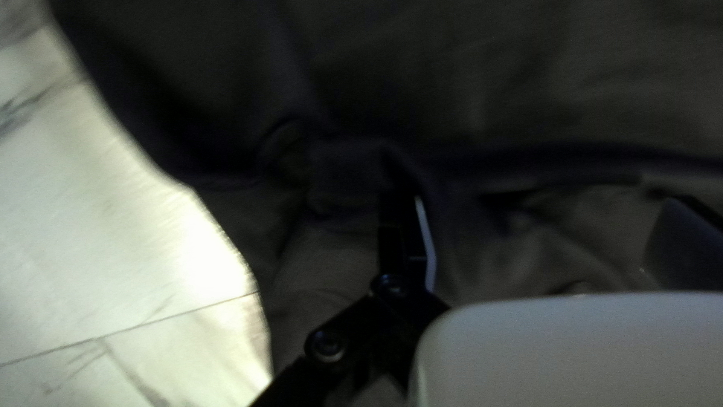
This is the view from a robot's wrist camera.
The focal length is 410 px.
From the viewpoint of this photo, the point at (x=455, y=242) is 6.8 inches away.
Relative to the camera, the point at (x=171, y=308) sits at a depth of 7.5 inches.
Straight-line distance, the point at (x=19, y=168) to the point at (x=550, y=61): 7.9 inches.
Along the camera's viewing axis, the point at (x=565, y=358) is 2.6 inches out.
Looking through the camera, the point at (x=647, y=69) is about 5.9 inches away.
From the viewpoint of this photo, the point at (x=550, y=61) is 5.7 inches away.
The camera depth at the point at (x=19, y=168) is 6.0 inches.
